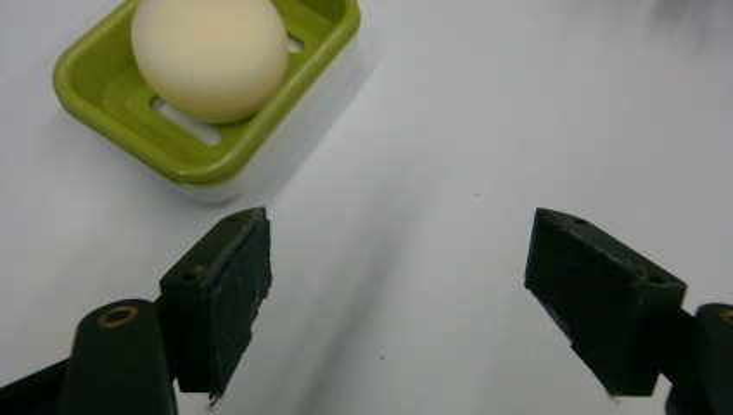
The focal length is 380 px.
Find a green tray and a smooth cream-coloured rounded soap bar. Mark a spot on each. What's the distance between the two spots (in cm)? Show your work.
Green tray: at (106, 94), depth ≈ 17.9 cm
Smooth cream-coloured rounded soap bar: at (210, 44), depth ≈ 15.7 cm
Gap in the image plane ≈ 6.1 cm
Depth gap = 17.9 - 15.7 = 2.2 cm
Straight-line distance = sqrt(gap in the image plane^2 + depth gap^2) = sqrt(6.1^2 + 2.2^2) = 6.5 cm
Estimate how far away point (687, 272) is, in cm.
20.5
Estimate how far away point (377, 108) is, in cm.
21.1
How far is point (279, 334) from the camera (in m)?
0.171
